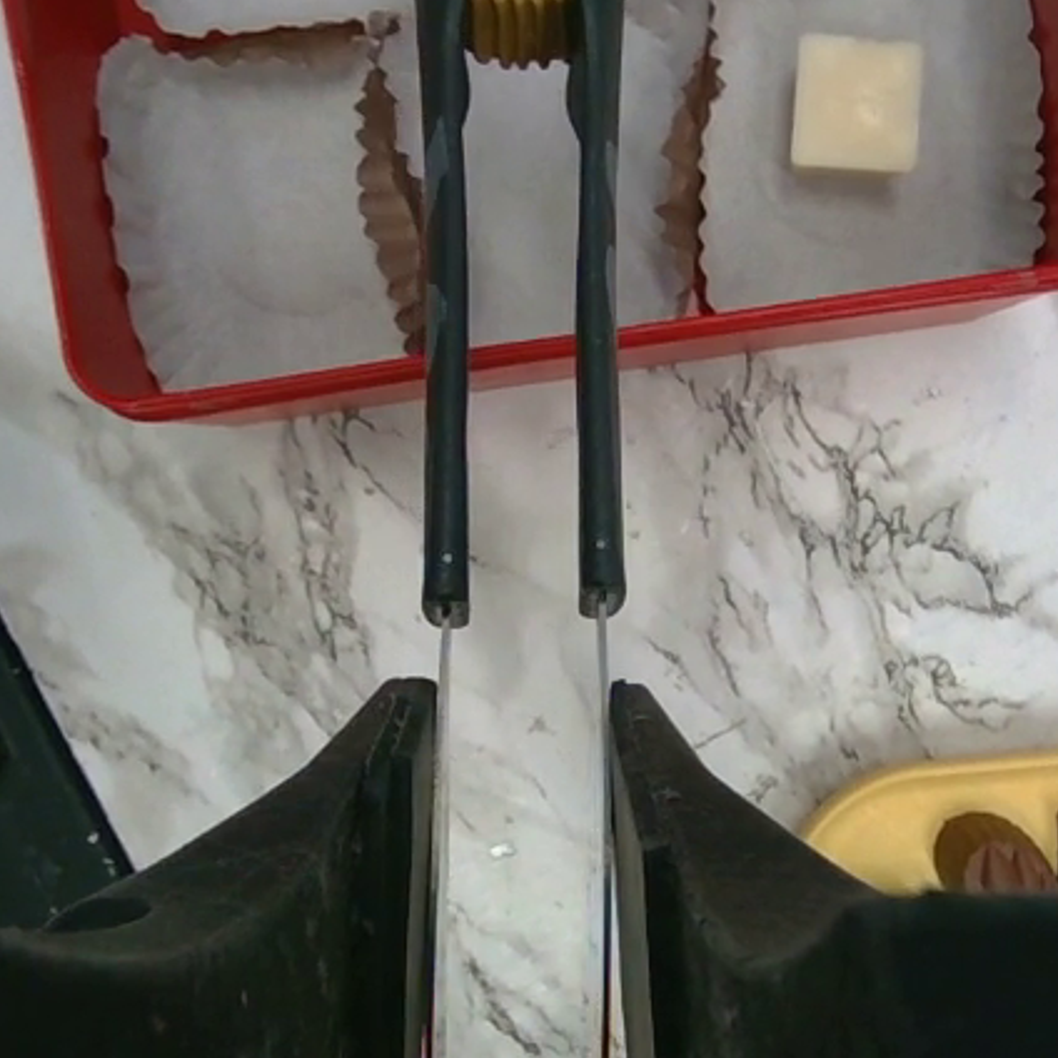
**Question:** To group a napkin with the red box seen at (76, 11), which side of the photo, right or left, should it be placed on?
**Answer:** left

**Question:** Suppose a robot must pull the red box seen at (76, 11), not push it, so it ends up further off-centre in the image. Which side of the red box seen at (76, 11) should the gripper hold, left or right?
**Answer:** left

